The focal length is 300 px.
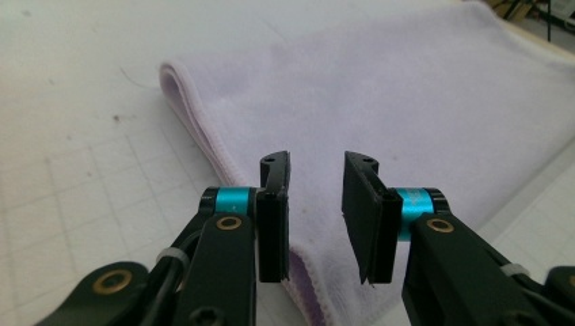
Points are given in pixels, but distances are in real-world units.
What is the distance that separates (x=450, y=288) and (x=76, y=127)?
19.9 cm

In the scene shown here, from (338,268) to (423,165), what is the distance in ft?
0.358

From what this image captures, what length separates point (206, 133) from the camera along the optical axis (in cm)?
16.0

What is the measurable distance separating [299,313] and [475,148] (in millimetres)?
175

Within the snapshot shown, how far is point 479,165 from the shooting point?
20.3 centimetres

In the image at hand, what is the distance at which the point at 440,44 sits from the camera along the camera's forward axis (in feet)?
0.959

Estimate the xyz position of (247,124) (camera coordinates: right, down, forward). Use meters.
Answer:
(-0.025, -0.024, 0.183)

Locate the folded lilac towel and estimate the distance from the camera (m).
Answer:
[379,102], 0.224 m

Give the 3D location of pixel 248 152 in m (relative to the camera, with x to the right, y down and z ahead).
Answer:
(-0.022, -0.006, 0.169)

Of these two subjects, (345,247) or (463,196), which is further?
(463,196)

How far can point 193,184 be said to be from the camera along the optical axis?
0.159 m

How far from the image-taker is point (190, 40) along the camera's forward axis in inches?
9.96

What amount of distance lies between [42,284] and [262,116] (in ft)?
0.443

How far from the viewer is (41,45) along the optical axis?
0.215m

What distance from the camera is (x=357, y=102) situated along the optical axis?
0.219m

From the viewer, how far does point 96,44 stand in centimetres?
22.8

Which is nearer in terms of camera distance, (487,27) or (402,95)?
(402,95)

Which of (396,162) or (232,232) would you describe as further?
(396,162)
